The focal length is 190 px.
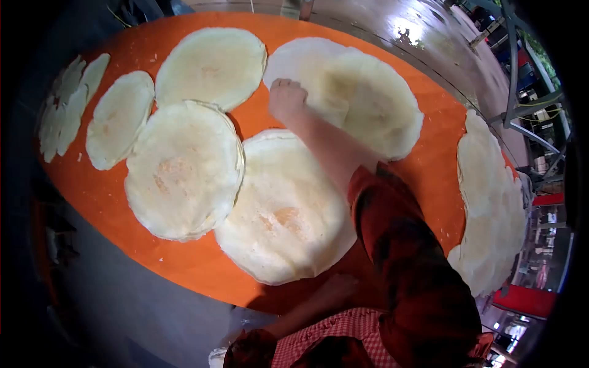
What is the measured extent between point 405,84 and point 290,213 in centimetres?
62.6

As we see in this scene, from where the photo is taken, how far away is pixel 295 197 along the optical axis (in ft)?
1.53

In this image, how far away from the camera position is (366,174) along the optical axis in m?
0.22

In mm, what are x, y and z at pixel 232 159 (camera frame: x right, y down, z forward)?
(-140, -62, 431)

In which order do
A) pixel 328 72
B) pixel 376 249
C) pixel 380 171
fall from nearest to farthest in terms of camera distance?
pixel 376 249, pixel 380 171, pixel 328 72

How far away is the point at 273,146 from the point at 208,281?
401mm

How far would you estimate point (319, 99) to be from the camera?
476mm

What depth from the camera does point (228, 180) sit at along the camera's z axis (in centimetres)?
42.7

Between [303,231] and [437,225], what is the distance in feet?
1.73

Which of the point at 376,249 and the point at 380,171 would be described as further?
the point at 380,171

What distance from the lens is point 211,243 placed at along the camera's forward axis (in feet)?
1.38

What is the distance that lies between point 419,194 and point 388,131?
24.8 centimetres

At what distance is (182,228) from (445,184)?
902 mm

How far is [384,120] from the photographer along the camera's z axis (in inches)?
20.23

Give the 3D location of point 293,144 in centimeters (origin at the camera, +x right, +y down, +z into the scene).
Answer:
(0.5, -10.4, 47.6)

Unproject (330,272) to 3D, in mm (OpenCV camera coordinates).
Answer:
(105, 232, 458)

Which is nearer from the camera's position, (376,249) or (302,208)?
(376,249)

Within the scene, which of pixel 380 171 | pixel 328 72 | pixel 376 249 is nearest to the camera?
pixel 376 249

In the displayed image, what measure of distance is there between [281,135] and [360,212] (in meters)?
0.31

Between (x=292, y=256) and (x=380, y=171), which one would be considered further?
(x=292, y=256)

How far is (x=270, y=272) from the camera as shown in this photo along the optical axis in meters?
0.43

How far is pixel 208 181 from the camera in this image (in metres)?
0.43

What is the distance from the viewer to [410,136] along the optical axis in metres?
0.51
